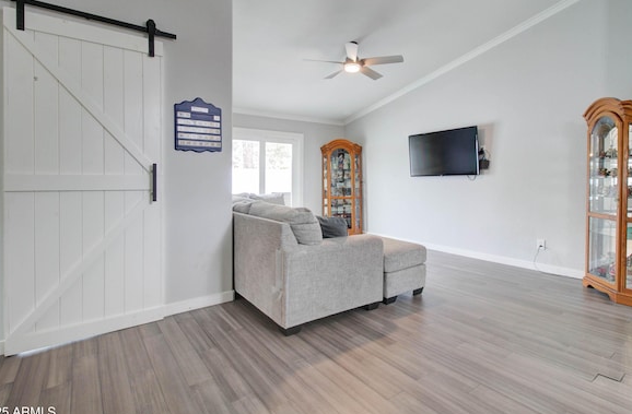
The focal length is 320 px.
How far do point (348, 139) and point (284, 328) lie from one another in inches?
213

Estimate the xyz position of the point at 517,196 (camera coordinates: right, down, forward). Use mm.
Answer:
(2700, -149, 4156)

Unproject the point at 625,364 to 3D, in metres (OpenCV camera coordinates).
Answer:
(1.91, 0.97, 1.89)

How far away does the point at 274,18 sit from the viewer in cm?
337

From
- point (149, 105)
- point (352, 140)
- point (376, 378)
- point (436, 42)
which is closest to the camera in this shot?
point (376, 378)

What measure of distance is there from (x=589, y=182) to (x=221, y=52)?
3.99m

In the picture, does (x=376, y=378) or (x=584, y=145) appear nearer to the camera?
(x=376, y=378)

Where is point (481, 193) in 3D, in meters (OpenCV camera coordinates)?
(2.42, -0.19, 4.56)

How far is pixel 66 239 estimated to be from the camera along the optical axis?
232 cm

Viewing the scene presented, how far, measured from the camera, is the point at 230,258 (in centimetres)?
305

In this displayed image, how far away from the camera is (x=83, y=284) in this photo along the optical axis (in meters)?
2.39

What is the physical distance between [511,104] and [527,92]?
23cm

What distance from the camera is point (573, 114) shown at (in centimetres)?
358

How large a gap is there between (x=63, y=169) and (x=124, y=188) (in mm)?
373

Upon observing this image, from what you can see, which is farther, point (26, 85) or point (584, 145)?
point (584, 145)

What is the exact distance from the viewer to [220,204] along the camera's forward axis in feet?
9.72

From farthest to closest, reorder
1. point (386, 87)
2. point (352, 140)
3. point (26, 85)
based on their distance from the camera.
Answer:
point (352, 140) → point (386, 87) → point (26, 85)

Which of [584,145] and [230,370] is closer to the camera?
[230,370]

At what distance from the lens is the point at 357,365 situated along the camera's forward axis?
195 cm

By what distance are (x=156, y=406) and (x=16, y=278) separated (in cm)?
140

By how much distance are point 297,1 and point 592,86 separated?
334 cm

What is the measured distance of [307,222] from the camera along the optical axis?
2.46 m

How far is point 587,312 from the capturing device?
2.68 m
